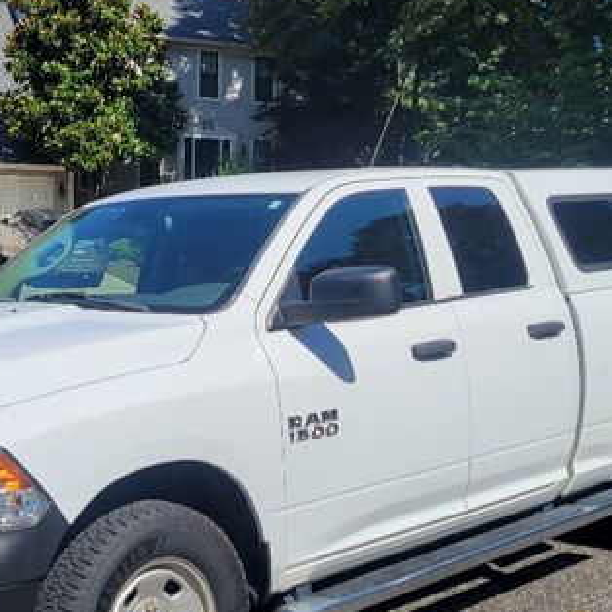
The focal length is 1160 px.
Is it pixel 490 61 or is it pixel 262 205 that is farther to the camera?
pixel 490 61

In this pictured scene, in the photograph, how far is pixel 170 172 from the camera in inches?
1444

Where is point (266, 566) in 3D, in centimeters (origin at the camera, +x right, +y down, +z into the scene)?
(-14, 90, 403)

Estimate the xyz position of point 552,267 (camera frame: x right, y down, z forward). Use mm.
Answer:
(1123, -177, 5451)

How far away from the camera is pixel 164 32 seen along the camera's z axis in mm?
36590

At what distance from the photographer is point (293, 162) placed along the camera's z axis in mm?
37851

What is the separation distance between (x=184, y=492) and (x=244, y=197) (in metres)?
1.38

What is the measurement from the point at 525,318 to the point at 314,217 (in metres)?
1.16

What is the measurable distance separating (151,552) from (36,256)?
1970 millimetres

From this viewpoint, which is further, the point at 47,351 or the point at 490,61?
the point at 490,61

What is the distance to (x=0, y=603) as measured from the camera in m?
3.21

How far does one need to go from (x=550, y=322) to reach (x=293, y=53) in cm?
3005

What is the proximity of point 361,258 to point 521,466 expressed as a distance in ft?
3.96

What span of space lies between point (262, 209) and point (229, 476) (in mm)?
1216

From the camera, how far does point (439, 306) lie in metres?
4.78

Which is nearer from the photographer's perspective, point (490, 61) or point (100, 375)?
point (100, 375)

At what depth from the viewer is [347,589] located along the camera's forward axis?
4.24 metres

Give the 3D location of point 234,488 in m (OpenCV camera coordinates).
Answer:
(-0.24, 0.61, 3.89)

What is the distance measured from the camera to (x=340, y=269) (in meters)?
4.07

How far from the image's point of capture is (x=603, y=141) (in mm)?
23283

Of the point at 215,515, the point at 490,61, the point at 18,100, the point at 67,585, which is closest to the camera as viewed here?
the point at 67,585

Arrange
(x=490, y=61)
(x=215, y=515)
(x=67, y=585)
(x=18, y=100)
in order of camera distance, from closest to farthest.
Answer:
(x=67, y=585) → (x=215, y=515) → (x=490, y=61) → (x=18, y=100)

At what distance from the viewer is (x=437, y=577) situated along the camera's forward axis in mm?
4483
